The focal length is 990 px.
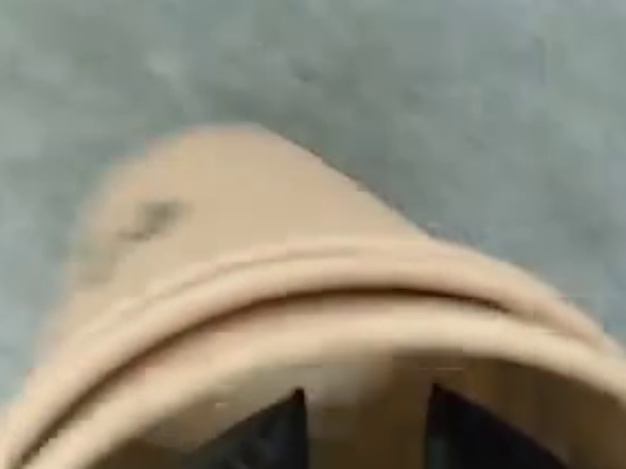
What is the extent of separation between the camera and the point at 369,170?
18.6cm

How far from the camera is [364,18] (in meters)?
0.184

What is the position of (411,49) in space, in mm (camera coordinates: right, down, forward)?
(18, -34, 183)

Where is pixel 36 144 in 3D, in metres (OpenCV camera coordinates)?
(-0.052, -0.017, 0.192)

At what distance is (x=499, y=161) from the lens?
183 mm

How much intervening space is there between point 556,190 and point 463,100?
0.95 inches

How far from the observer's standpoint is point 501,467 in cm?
11.3

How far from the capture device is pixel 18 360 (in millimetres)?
195

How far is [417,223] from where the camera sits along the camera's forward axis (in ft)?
0.609

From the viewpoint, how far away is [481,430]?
12.2 cm

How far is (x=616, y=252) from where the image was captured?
182 millimetres

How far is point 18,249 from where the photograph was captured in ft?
0.636

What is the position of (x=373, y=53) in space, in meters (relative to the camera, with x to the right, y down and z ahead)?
(0.011, -0.033, 0.184)

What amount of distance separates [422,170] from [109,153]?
0.193ft
